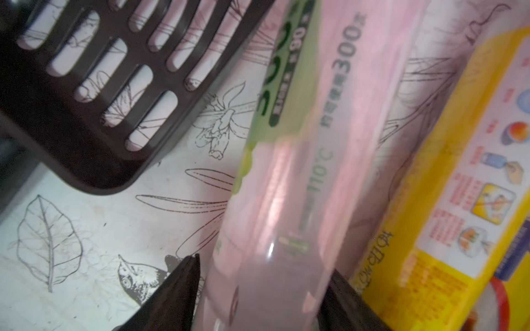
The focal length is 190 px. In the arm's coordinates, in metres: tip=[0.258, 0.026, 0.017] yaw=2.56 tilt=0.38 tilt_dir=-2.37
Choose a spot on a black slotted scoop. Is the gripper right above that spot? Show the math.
Black slotted scoop: at (56, 124)
Going straight down, the gripper lands at: (255, 254)
Error right in the picture: about -0.086 m
Error up in the picture: about 0.068 m
Picture right, in the arm's axes = (cos(yaw), sin(yaw)) = (cos(2.56), sin(2.56)) = (-0.836, 0.549)
Picture up, in the arm's axes = (-sin(yaw), cos(yaw)) = (-0.549, -0.836)
Move = error right * picture right + error up * picture up = -0.086 * (-0.836, 0.549) + 0.068 * (-0.549, -0.836) = (0.035, -0.104) m
Target = tip + move = (0.258, 0.026) + (0.035, -0.104) = (0.293, -0.078) m
Length of the move = sqrt(0.035^2 + (-0.104)^2) = 0.110 m
Lined up (within 0.02 m)? 0.110 >= 0.02, so no
